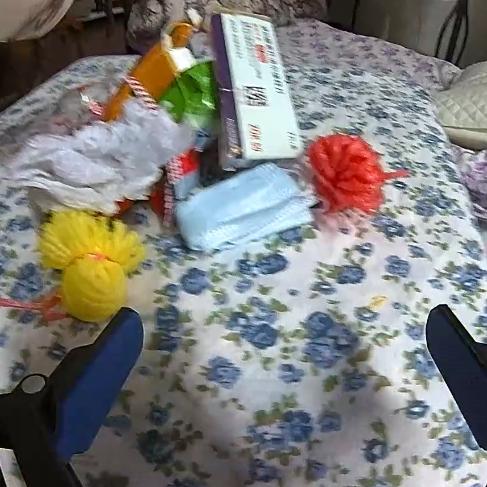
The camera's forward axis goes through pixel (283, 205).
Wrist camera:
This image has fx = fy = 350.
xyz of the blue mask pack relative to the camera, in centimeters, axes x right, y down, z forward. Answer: [-1.4, -0.5, 17.3]
